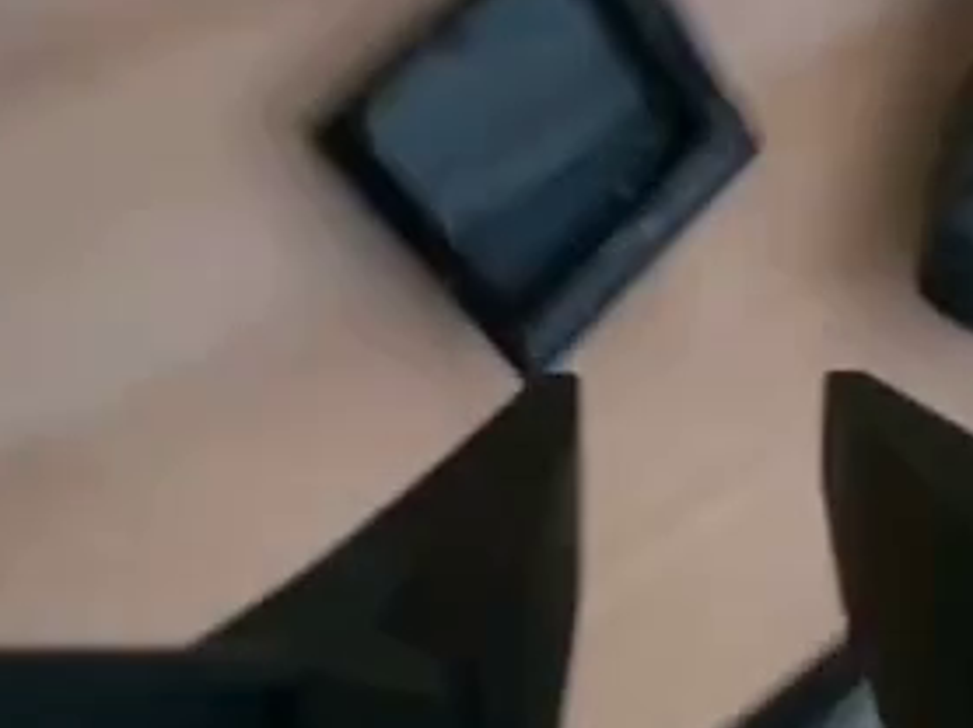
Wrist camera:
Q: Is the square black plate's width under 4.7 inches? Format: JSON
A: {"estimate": true}
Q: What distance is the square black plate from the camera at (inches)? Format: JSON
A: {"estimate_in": 7.5}
